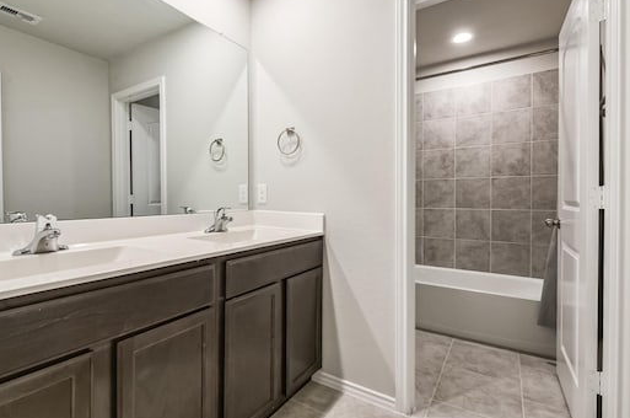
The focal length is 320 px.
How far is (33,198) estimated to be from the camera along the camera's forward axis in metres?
1.18

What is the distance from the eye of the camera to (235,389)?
1244 mm

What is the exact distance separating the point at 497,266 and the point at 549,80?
1.65 metres

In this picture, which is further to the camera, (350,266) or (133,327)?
(350,266)

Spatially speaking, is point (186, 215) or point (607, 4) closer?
point (607, 4)

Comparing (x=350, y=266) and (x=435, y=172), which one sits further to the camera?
(x=435, y=172)

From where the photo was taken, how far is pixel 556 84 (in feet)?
8.83

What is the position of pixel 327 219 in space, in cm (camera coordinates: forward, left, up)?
(180, -6, -6)

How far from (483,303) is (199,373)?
6.56 ft

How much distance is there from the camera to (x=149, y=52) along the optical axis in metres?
1.56

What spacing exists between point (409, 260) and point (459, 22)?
6.42 ft

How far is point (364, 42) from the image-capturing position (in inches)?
65.0

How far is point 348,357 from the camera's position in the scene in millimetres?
1747

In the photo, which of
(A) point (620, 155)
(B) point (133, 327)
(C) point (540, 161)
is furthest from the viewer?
(C) point (540, 161)

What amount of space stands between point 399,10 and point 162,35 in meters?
1.21

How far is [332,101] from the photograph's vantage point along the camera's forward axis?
176 cm

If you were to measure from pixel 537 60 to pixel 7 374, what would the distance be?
12.1ft

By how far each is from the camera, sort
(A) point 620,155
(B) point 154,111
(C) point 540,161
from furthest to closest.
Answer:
1. (C) point 540,161
2. (B) point 154,111
3. (A) point 620,155

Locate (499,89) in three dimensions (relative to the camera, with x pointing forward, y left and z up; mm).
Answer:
(2925, -1671, 1095)

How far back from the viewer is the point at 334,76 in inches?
68.8

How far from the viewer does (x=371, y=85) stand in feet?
5.36

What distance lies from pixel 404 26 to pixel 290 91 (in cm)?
72

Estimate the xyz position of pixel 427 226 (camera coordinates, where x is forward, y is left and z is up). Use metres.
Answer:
(3.32, -1.16, -0.18)
